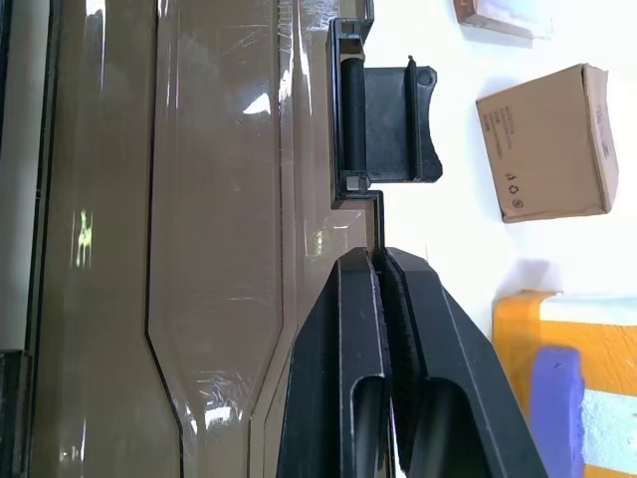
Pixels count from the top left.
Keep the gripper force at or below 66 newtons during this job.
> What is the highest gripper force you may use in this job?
66 newtons
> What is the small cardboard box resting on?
The small cardboard box is resting on a white surface.
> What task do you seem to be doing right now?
Working the latch on a clear-lidded case
> Of the black latch at (383, 123) and point (401, 422), which is a longer way from the camera?
the black latch at (383, 123)
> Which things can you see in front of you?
I can see a case with a see-through lid, a black latch, cardboard boxes, an orange and white item with a purple part, and my black gripper fingers.
> In three-dimensional space, how far apart are point (363, 277) and point (397, 275)? Give it in centimeters.
~0.6 cm
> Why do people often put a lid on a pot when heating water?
To make it boil faster
